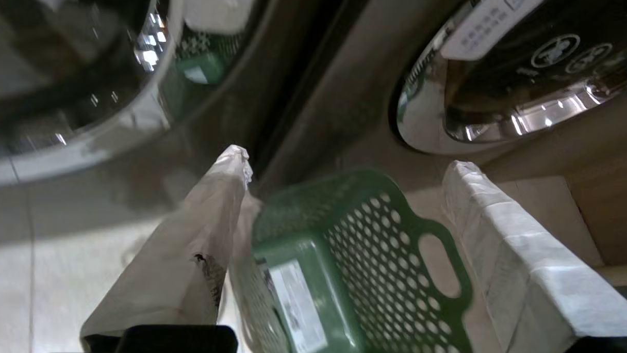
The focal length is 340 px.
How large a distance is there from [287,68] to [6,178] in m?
0.358

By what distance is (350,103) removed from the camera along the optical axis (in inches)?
18.00

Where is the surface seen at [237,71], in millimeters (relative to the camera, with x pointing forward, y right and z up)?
(375, -84, 116)

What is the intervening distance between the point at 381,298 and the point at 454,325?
0.572ft

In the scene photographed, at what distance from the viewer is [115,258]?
0.645 meters

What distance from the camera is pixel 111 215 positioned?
616 mm

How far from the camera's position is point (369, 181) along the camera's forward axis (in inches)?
22.48

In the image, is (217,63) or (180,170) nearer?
(217,63)

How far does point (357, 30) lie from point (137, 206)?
497 mm

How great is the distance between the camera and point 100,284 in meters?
0.621

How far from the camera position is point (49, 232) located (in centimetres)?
58.6

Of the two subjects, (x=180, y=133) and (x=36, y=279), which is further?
(x=36, y=279)

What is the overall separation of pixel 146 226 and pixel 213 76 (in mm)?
441

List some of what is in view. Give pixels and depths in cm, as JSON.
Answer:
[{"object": "basket", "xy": [358, 260], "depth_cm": 68.2}]

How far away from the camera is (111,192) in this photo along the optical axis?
20.90 inches

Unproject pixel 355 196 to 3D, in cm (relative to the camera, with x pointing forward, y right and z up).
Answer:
(61.4, 7.6, -3.7)

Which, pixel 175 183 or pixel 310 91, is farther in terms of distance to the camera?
pixel 175 183

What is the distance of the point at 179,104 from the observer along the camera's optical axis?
393mm
